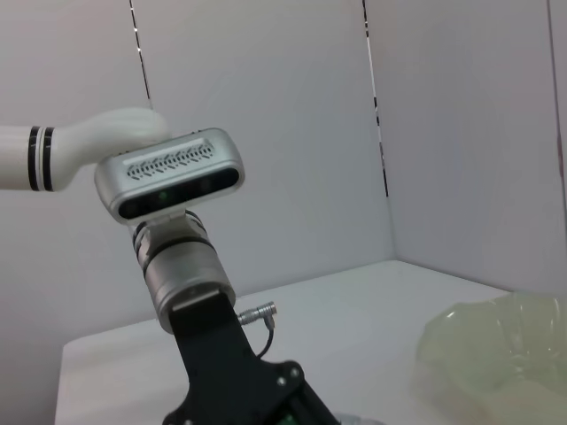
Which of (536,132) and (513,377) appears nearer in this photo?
(513,377)

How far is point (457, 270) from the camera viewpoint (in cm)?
87.4

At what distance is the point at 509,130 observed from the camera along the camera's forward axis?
71.5cm

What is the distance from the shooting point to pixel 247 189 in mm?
922

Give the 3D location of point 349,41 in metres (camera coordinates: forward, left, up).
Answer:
(0.955, -0.106, 0.306)

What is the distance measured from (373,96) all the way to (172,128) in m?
0.37

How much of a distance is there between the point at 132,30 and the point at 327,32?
1.075ft

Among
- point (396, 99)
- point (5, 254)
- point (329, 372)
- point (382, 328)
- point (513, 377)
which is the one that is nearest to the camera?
point (513, 377)

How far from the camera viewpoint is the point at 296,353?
2.128 feet

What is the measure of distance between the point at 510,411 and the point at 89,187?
0.66 metres

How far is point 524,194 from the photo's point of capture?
2.341 ft

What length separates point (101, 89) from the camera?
82.1 cm

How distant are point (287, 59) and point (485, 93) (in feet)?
1.12

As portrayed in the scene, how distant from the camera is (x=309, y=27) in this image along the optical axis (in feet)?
3.04

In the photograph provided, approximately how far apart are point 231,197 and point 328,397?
1.499 ft

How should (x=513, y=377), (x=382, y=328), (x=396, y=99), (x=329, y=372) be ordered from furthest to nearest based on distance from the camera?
1. (x=396, y=99)
2. (x=382, y=328)
3. (x=329, y=372)
4. (x=513, y=377)

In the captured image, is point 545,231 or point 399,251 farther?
point 399,251

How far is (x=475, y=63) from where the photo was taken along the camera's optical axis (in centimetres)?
74.7

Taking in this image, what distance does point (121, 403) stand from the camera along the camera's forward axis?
0.58 m

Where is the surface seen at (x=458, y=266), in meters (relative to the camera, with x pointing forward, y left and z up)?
(0.869, -0.273, -0.085)

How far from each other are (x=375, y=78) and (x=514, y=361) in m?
0.60

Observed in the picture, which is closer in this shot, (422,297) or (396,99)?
(422,297)

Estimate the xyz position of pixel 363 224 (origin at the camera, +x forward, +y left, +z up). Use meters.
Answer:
(1.010, -0.140, -0.020)
